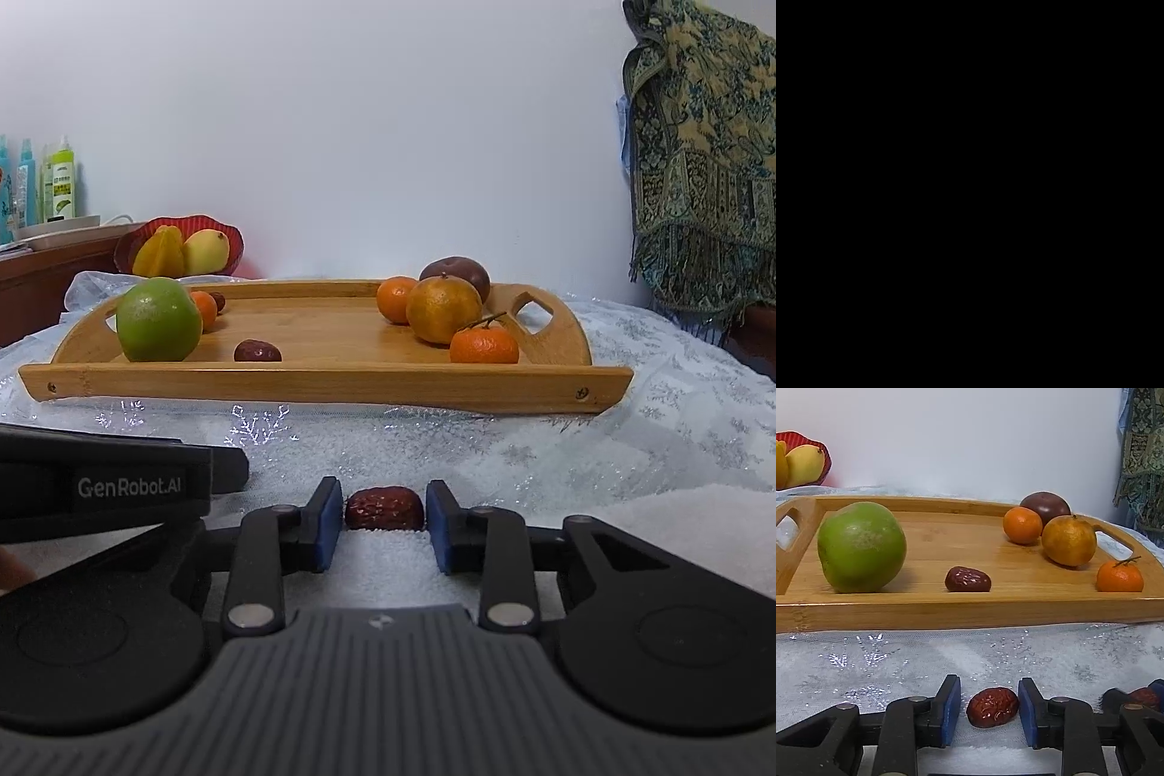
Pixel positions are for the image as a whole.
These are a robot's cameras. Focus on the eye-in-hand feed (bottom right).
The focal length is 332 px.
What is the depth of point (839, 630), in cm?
17.0
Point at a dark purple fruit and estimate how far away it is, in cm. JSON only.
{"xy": [1044, 502], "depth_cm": 36.6}
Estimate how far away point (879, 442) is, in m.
0.62
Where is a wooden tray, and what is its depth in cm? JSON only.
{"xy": [948, 609], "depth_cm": 18.5}
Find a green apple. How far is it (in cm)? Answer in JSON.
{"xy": [861, 547], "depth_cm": 17.2}
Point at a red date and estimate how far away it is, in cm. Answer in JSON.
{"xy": [991, 706], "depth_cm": 13.8}
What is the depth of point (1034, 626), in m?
0.21
